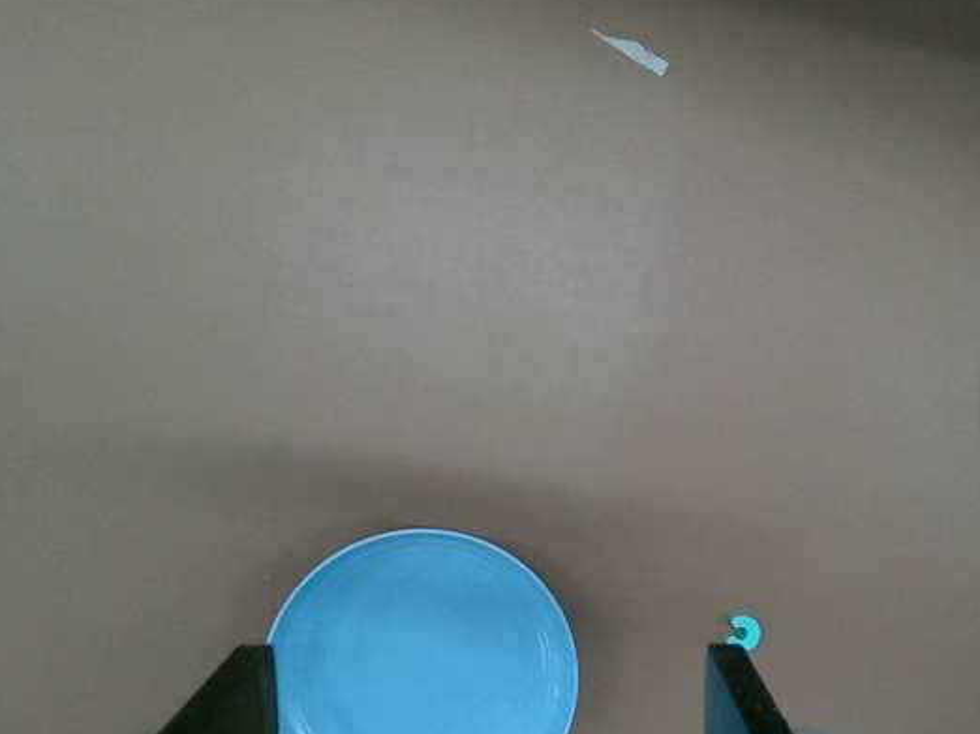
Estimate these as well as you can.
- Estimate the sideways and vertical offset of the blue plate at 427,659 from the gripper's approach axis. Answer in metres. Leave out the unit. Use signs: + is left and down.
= [0.06, 0.14]
